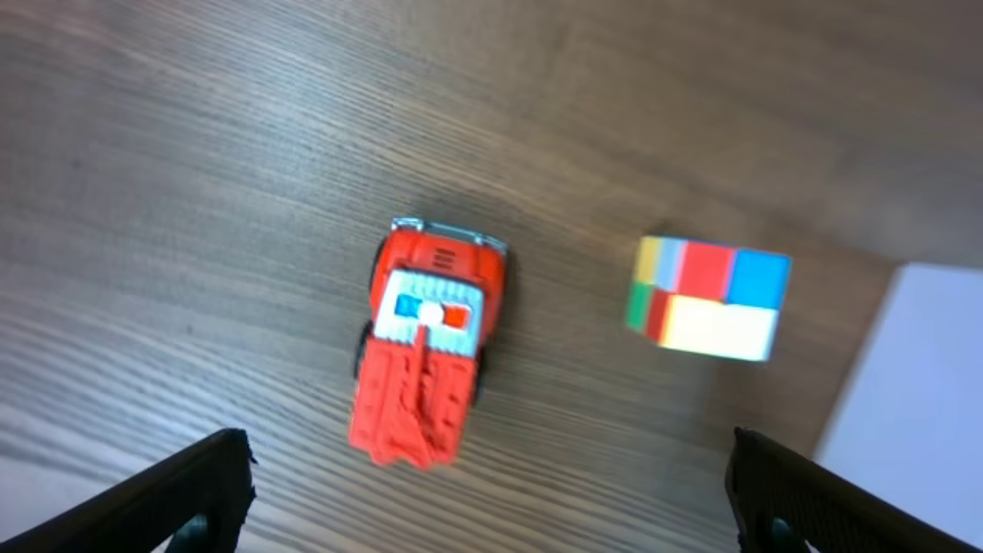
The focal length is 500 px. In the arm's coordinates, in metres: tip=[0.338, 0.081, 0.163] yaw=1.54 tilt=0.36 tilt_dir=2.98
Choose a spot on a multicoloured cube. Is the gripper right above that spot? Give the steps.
Multicoloured cube: pixel (708, 286)
Where the gripper would land: (476, 337)
Error right in the picture ~ 0.102 m
Error up in the picture ~ 0.019 m
Picture right, in the arm's axes = (cos(yaw), sin(yaw)) = (cos(1.54), sin(1.54)) = (0.031, 1.000)
Picture up, in the arm's axes = (-sin(yaw), cos(yaw)) = (-1.000, 0.031)
Move = error right * picture right + error up * picture up = 0.102 * (0.031, 1.000) + 0.019 * (-1.000, 0.031) = (-0.016, 0.103) m
Target = tip + move = (0.338, 0.081) + (-0.016, 0.103) = (0.322, 0.184) m
Length of the move = sqrt((-0.016)**2 + 0.103**2) = 0.104 m
Lined up (within 0.02 m)? 0.104 >= 0.02, so no
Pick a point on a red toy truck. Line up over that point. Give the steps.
Red toy truck: pixel (438, 271)
Where the gripper would land: (476, 337)
Error right in the picture ~ -0.016 m
Error up in the picture ~ 0.025 m
Picture right, in the arm's axes = (cos(yaw), sin(yaw)) = (cos(1.54), sin(1.54)) = (0.031, 1.000)
Picture up, in the arm's axes = (-sin(yaw), cos(yaw)) = (-1.000, 0.031)
Move = error right * picture right + error up * picture up = -0.016 * (0.031, 1.000) + 0.025 * (-1.000, 0.031) = (-0.025, -0.015) m
Target = tip + move = (0.338, 0.081) + (-0.025, -0.015) = (0.313, 0.066) m
Length of the move = sqrt((-0.025)**2 + (-0.015)**2) = 0.029 m
Lined up before moving (within 0.02 m)? 0.029 >= 0.02, so no
